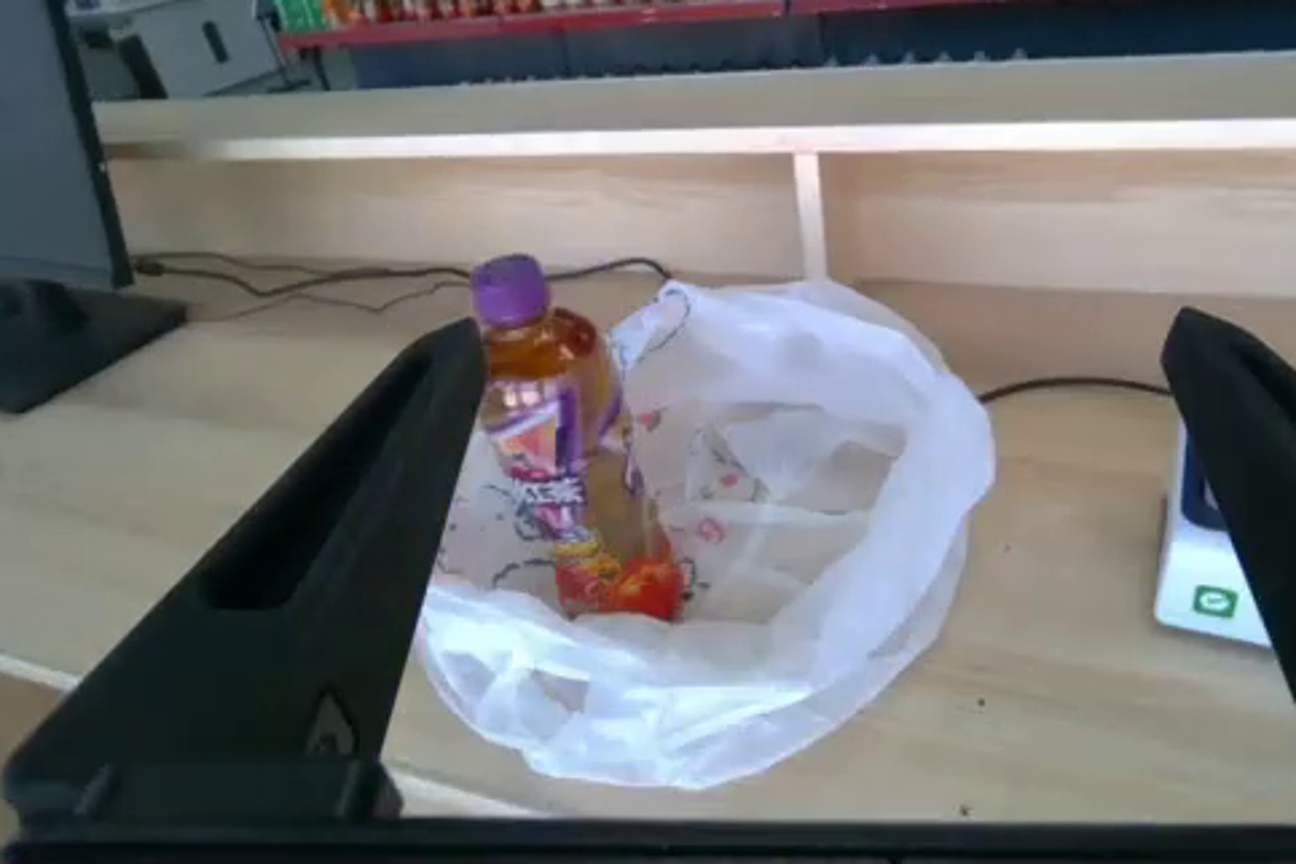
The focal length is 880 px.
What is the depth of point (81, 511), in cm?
61.8
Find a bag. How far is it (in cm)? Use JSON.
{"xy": [849, 489], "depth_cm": 51.9}
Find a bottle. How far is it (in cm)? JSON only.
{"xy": [548, 446], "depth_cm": 33.4}
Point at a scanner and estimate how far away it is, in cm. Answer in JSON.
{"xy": [1208, 580], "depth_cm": 38.4}
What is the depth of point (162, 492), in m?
0.621
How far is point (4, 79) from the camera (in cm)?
66.7
